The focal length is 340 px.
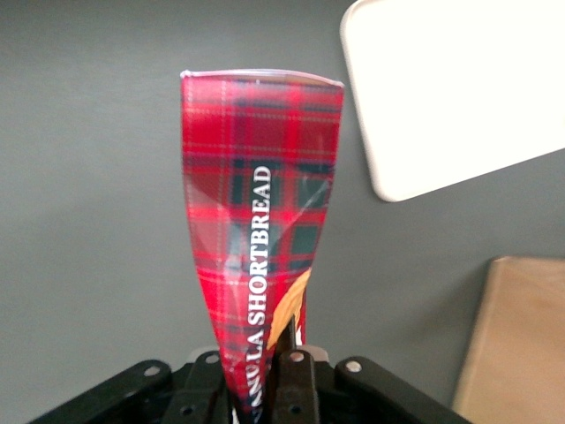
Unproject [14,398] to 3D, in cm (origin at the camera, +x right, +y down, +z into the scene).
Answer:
(-37.0, 24.9, 46.9)

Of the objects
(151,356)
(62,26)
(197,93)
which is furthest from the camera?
(151,356)

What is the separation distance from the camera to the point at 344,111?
42.3cm

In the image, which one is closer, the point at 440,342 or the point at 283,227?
the point at 283,227

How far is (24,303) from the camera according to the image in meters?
0.437

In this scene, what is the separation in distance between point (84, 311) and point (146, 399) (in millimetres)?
429

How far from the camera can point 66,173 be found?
403 mm

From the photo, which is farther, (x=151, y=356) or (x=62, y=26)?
(x=151, y=356)

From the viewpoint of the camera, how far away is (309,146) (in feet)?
0.291

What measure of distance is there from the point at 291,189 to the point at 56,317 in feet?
1.604

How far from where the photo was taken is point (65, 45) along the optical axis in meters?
0.370

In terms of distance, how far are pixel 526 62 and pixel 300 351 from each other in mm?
504

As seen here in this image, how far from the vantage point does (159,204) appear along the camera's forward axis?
426mm

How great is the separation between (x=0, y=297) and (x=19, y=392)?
0.471ft

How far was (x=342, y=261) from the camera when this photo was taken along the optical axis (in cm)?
47.3

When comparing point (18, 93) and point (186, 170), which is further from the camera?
point (18, 93)

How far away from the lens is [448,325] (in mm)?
526

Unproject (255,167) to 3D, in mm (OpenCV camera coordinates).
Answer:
(-8, -13, 88)

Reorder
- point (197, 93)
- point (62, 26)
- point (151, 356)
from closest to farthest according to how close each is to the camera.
1. point (197, 93)
2. point (62, 26)
3. point (151, 356)

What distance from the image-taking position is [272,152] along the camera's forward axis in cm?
8.7

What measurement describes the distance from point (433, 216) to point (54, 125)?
487mm

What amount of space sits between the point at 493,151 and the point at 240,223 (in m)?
0.480

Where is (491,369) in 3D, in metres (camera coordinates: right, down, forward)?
(0.301, 0.223, 0.497)
